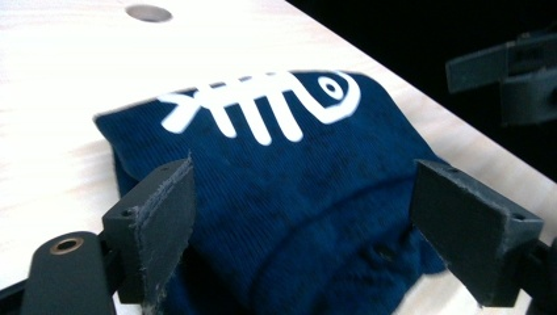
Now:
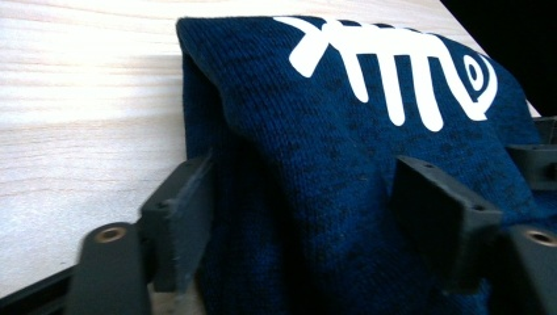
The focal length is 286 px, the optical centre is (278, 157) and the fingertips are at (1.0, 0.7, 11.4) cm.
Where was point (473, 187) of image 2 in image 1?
[333, 168]
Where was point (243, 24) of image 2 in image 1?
[134, 109]
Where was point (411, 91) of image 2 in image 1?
[273, 119]
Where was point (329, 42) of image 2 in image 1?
[200, 105]
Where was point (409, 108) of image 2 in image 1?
[272, 130]
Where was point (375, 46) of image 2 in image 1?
[236, 97]
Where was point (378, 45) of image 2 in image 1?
[240, 95]
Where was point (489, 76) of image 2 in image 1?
[348, 86]
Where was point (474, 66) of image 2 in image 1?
[331, 83]
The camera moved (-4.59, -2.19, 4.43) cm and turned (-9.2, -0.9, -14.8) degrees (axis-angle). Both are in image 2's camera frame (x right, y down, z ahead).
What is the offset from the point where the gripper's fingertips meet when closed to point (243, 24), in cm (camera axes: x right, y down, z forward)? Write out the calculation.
Same point in image 1: (134, 109)
Lens distortion: small
Corrected for the turn = (134, 109) rotated by (9.2, 0.9, 14.8) degrees = (156, 24)
Shift in x = 156 - 243 = -87 px
Pixels from centre = 156 - 278 = -122 px
Depth = (focal length × move right - pixels from centre × move ahead) / shift = (286 × (-4.59) - (-122) × 4.43) / (-87) = (-1312.74 - (-540.46)) / (-87) = -772.28 / (-87) = 8.9 cm
Right of the camera = (x - centre x) × depth / focal length = (243 - 278) × 8.9 / 286 = -1.1 cm
Down from the camera = (y - centre y) × depth / focal length = (24 - 157) × 8.9 / 286 = -4.1 cm
From the fingertips = (right, down, depth) - fingertips = (-1.1, -4.1, 8.9) - (1.0, 0.7, 11.4) = (-2.1, -4.8, -2.5) cm
Between the fingers? no
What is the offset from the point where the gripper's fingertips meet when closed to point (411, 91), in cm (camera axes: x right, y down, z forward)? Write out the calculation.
Same point in image 1: (273, 119)
Lens distortion: small
Corrected for the turn = (273, 119) rotated by (9.2, 0.9, 14.8) degrees = (294, 72)
Shift in x = 294 - 411 = -117 px
Pixels from centre = 294 - 278 = 16 px
Depth = (focal length × move right - pixels from centre × move ahead) / shift = (286 × (-4.59) - 16 × 4.43) / (-117) = (-1312.74 - 70.88) / (-117) = -1383.62 / (-117) = 11.8 cm
Right of the camera = (x - centre x) × depth / focal length = (411 - 278) × 11.8 / 286 = 5.5 cm
Down from the camera = (y - centre y) × depth / focal length = (91 - 157) × 11.8 / 286 = -2.7 cm
From the fingertips = (right, down, depth) - fingertips = (5.5, -2.7, 11.8) - (1.0, 0.7, 11.4) = (4.5, -3.4, 0.4) cm
Between the fingers? no
